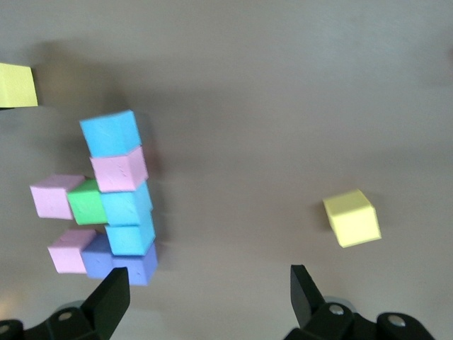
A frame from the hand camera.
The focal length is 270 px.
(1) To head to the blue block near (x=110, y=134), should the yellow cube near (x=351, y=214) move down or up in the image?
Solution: up
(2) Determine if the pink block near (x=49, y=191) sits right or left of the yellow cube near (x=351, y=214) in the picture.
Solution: left
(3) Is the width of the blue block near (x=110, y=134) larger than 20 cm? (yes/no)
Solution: no
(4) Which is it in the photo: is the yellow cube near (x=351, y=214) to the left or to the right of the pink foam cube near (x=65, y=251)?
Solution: right
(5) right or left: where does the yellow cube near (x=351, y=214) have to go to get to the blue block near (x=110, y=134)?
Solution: left
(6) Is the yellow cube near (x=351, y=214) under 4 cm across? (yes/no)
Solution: no
